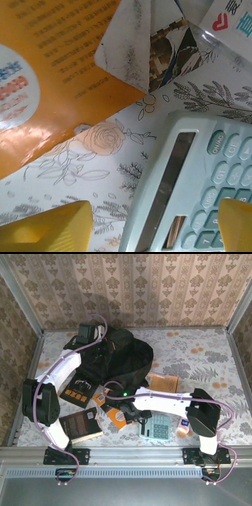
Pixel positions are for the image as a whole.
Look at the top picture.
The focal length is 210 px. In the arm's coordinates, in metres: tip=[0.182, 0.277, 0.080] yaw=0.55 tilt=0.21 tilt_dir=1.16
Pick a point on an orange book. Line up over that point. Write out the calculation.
Orange book: pixel (38, 80)
Where the gripper would land: (146, 176)
Error right in the image ≈ -0.057 m
Error up in the image ≈ 0.053 m
Image right, in the arm's axes = (cos(yaw), sin(yaw)) = (cos(0.55), sin(0.55)) = (0.853, 0.523)
Image up, in the arm's axes = (-sin(yaw), cos(yaw)) = (-0.523, 0.853)
Move = error right · image right + error up · image up = -0.057 · (0.853, 0.523) + 0.053 · (-0.523, 0.853) = (-0.076, 0.015) m
Target = tip + move = (0.182, 0.277) + (-0.076, 0.015) = (0.106, 0.292) m
Distance to move = √((-0.076)² + 0.015²) = 0.077 m
Lined up already (within 0.02 m)? 0.077 ≥ 0.02, so no
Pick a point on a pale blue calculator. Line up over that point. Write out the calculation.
Pale blue calculator: pixel (221, 183)
Where the gripper would land: (146, 176)
Error right in the image ≈ 0.060 m
Error up in the image ≈ -0.026 m
Image right, in the arm's axes = (cos(yaw), sin(yaw)) = (cos(0.55), sin(0.55)) = (0.853, 0.523)
Image up, in the arm's axes = (-sin(yaw), cos(yaw)) = (-0.523, 0.853)
Move = error right · image right + error up · image up = 0.060 · (0.853, 0.523) + (-0.026) · (-0.523, 0.853) = (0.065, 0.009) m
Target = tip + move = (0.182, 0.277) + (0.065, 0.009) = (0.247, 0.286) m
Distance to move = √(0.065² + 0.009²) = 0.066 m
Lined up already (within 0.02 m)? 0.066 ≥ 0.02, so no
